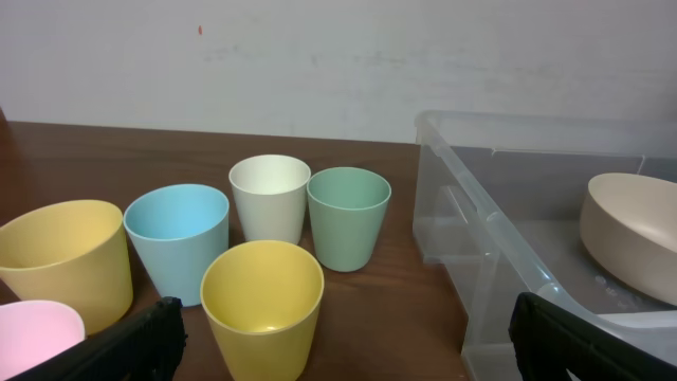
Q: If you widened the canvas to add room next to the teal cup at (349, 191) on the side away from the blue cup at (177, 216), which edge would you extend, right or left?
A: right
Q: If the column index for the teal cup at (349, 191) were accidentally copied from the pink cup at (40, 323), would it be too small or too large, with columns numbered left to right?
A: too small
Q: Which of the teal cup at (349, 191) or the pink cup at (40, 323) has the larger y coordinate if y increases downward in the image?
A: the pink cup
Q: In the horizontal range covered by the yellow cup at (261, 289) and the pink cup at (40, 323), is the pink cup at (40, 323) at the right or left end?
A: left
